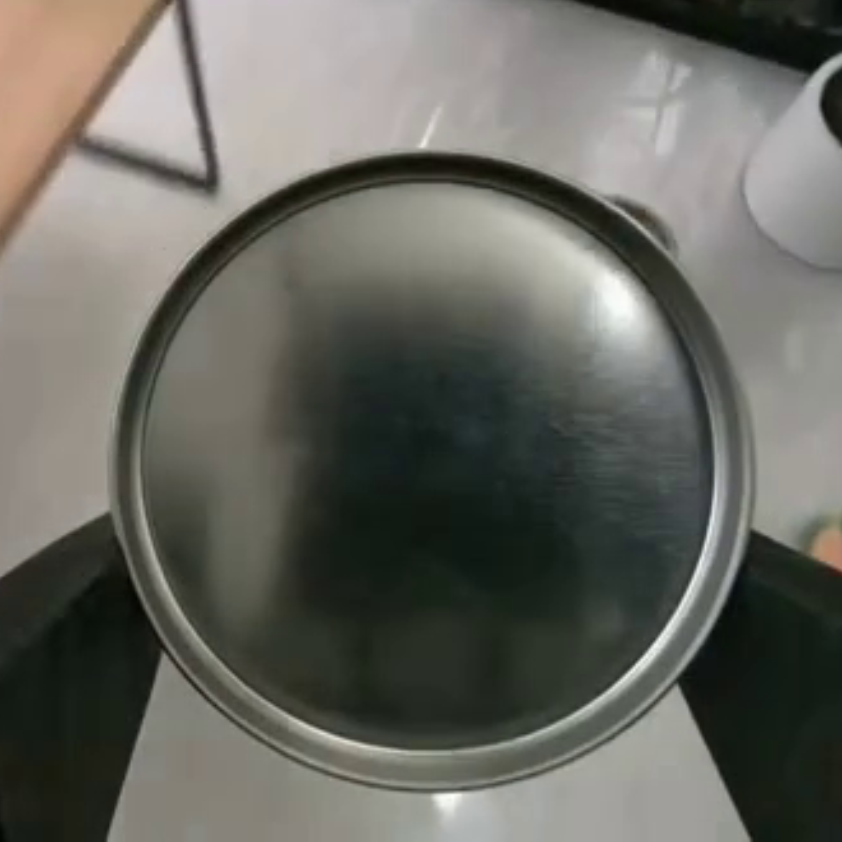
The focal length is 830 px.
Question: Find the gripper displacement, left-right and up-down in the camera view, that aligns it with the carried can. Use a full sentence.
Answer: Centering the claw on the carried can means moving it 0.1 cm to the right and 1.7 cm up.

